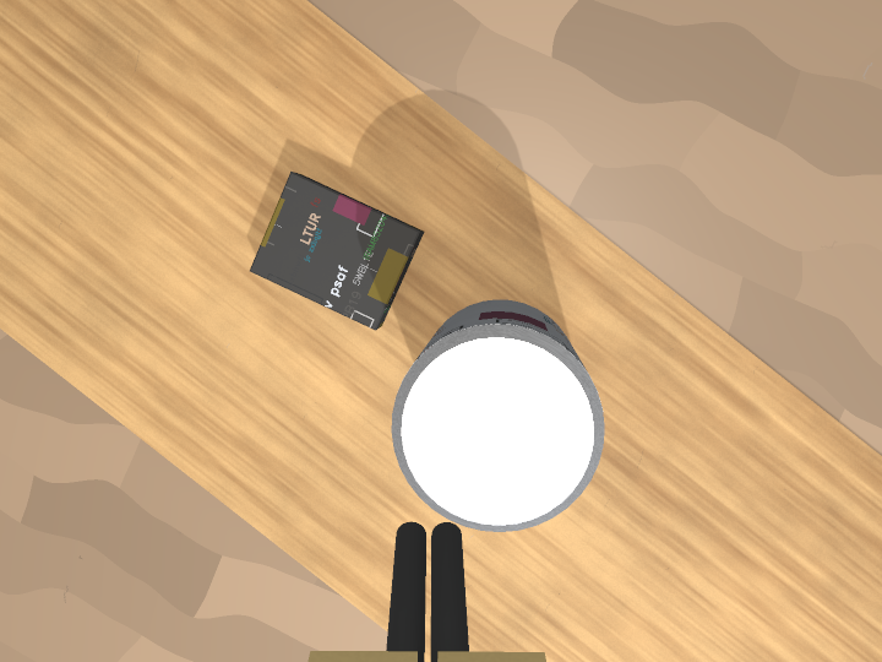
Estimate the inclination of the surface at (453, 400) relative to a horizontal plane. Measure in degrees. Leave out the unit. 0
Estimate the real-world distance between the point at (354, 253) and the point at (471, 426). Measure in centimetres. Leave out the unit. 12.1
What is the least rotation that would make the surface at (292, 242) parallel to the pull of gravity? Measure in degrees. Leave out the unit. 90
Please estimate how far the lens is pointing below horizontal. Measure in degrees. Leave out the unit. 81
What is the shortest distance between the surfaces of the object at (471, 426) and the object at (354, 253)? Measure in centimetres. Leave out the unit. 2.5
